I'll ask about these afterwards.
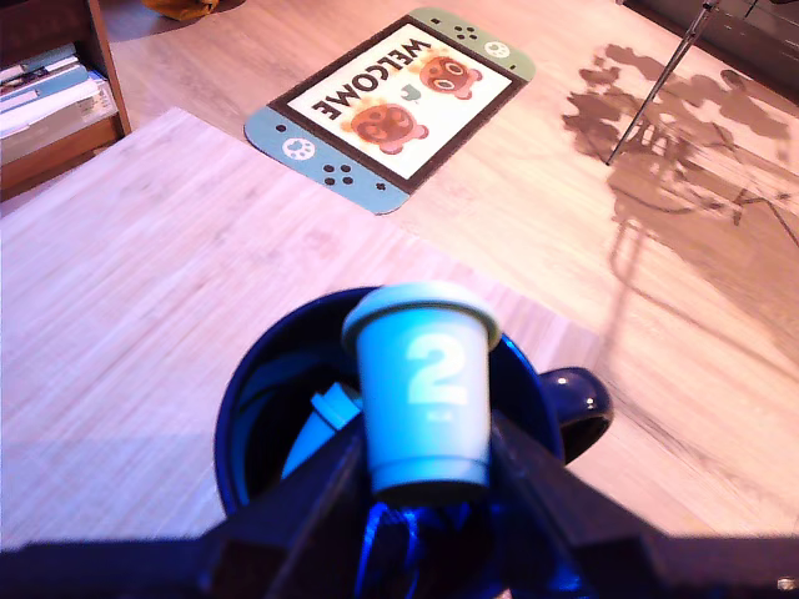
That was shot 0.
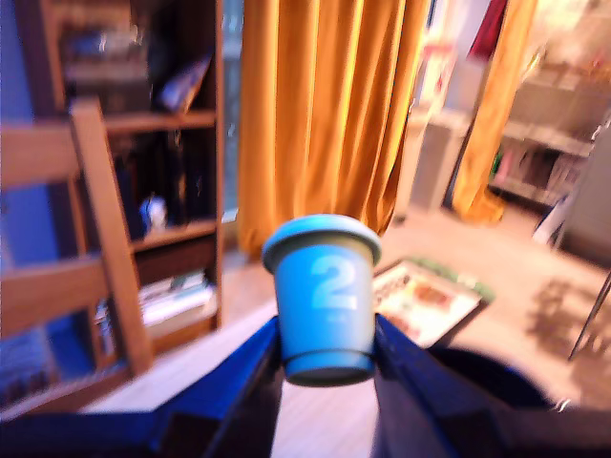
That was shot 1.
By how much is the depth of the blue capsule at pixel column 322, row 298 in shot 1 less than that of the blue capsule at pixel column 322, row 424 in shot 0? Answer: 5.5 centimetres.
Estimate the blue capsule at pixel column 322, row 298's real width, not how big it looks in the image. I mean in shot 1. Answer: 2.6 centimetres.
